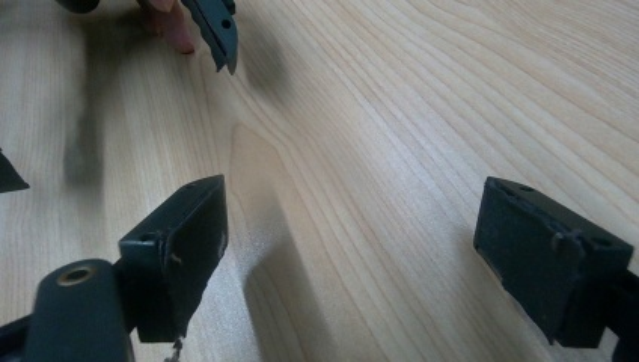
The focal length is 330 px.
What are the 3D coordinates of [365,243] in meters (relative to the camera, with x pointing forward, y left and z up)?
(0.109, -0.015, -0.021)

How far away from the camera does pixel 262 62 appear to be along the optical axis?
0.164 meters

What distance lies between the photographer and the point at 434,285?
99 millimetres

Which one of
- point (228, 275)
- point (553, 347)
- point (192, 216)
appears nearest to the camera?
point (192, 216)

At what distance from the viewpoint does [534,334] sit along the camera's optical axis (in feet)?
0.290

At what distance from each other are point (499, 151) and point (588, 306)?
69mm

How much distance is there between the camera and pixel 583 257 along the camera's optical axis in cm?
5.8

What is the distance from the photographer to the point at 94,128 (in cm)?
15.8

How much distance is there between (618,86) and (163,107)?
7.63 inches

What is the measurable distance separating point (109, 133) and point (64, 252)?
5.8 cm

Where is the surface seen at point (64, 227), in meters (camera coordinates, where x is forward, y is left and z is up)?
(0.131, 0.103, -0.019)

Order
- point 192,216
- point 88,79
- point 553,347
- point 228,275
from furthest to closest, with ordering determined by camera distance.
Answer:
point 88,79 > point 228,275 > point 553,347 > point 192,216

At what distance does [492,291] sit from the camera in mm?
96

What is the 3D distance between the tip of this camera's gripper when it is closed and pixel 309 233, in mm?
17

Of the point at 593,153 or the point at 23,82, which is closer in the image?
the point at 593,153

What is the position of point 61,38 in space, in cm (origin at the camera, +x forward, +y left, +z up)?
(20.3, 16.1, 8.9)

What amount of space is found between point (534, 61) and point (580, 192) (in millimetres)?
64

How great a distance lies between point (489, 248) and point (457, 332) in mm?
26

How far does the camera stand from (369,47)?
15.8 cm

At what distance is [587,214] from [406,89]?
79 mm

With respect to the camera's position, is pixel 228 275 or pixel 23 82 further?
pixel 23 82

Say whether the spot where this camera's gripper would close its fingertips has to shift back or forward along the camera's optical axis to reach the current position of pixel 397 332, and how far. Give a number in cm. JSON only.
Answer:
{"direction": "back", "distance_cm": 1.9}

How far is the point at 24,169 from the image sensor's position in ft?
0.495

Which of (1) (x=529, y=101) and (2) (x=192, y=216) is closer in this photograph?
(2) (x=192, y=216)

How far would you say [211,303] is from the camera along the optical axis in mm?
106

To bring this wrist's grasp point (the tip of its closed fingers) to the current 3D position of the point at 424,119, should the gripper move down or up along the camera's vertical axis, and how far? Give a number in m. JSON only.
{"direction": "up", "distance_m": 0.031}

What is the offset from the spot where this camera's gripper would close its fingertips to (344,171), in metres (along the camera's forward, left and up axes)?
(0.012, -0.001, 0.010)
